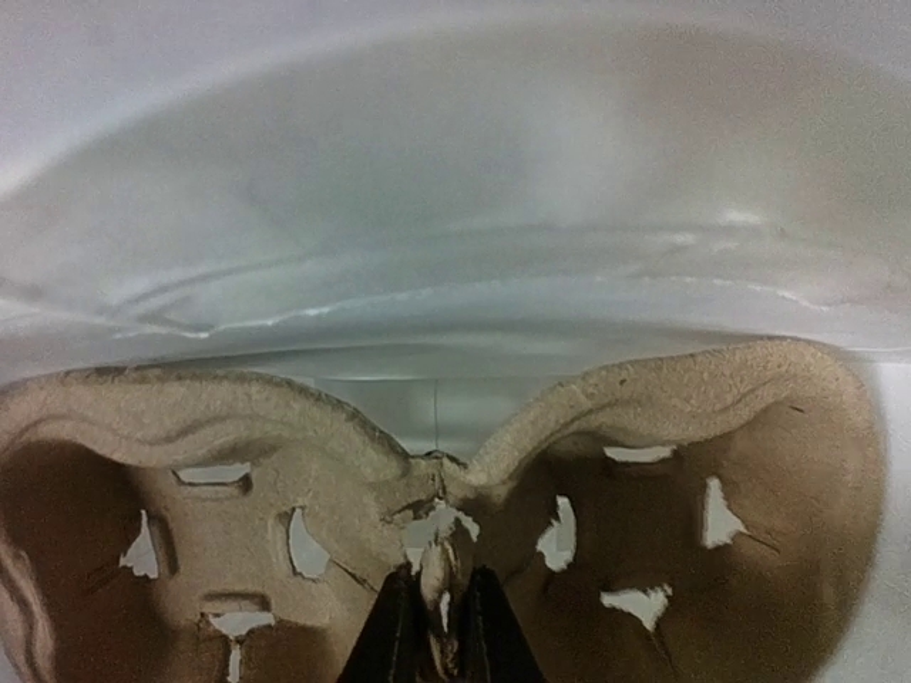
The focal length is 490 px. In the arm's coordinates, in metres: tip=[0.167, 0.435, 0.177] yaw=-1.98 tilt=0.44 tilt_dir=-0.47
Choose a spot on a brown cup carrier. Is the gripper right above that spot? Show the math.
Brown cup carrier: pixel (770, 420)
Spot straight below the gripper: (442, 591)
Offset right in the image ≈ 0.101 m
Offset up in the image ≈ 0.026 m
Image right, in the arm's axes = (cos(yaw), sin(yaw)) = (cos(-1.98), sin(-1.98)) = (-0.398, -0.917)
Image up, in the arm's axes = (-sin(yaw), cos(yaw)) = (0.917, -0.398)
Move = offset right · image right + offset up · image up = 0.101 · (-0.398, -0.917) + 0.026 · (0.917, -0.398) = (-0.016, -0.103) m
Target = tip + move = (0.167, 0.435) + (-0.016, -0.103) = (0.151, 0.332) m
Length of the move = √((-0.016)² + (-0.103)²) = 0.104 m
Lined up (within 0.02 m)? 0.104 ≥ 0.02, so no
